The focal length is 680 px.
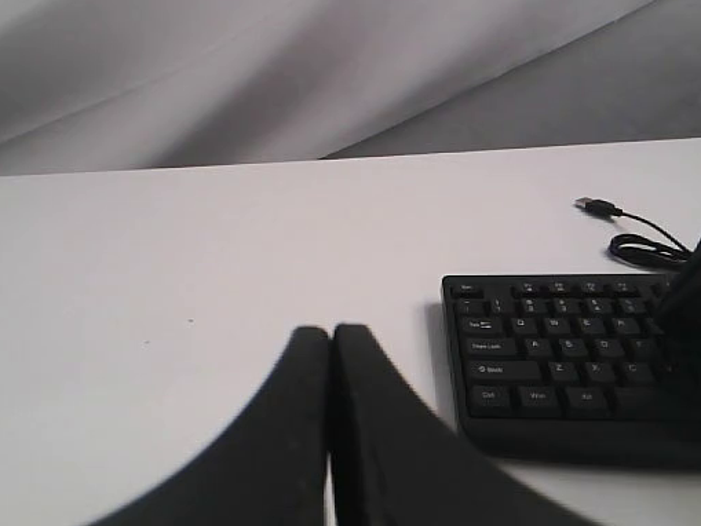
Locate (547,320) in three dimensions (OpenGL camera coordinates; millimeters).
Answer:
(113, -32, -398)

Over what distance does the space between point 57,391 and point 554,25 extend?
2.147 feet

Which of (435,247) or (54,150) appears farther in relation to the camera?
(54,150)

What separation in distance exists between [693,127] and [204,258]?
25.71 inches

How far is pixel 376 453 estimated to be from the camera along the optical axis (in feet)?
0.254

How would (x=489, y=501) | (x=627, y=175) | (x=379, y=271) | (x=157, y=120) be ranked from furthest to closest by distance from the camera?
1. (x=157, y=120)
2. (x=627, y=175)
3. (x=379, y=271)
4. (x=489, y=501)

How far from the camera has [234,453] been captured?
7.7cm

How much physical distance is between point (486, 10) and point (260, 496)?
764mm

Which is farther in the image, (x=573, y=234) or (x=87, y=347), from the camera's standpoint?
(x=573, y=234)

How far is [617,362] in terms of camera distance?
0.374 m

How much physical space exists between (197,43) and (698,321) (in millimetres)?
559

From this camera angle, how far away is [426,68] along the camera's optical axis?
78.6 cm

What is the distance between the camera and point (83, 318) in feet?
1.509

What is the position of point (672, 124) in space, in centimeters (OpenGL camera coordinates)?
(40.0, 17.3, -85.6)

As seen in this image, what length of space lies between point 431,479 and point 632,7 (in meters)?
0.834

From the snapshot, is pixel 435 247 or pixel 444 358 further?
pixel 435 247

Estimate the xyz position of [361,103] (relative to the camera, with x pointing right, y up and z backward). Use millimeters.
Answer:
(13, 190, -802)

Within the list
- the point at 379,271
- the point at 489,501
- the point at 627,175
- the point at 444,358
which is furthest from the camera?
the point at 627,175

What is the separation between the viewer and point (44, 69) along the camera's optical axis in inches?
27.37

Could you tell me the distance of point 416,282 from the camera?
48.1 cm

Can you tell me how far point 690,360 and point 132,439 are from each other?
302mm

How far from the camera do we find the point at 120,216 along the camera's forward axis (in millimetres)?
564

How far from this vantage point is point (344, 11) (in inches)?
28.45
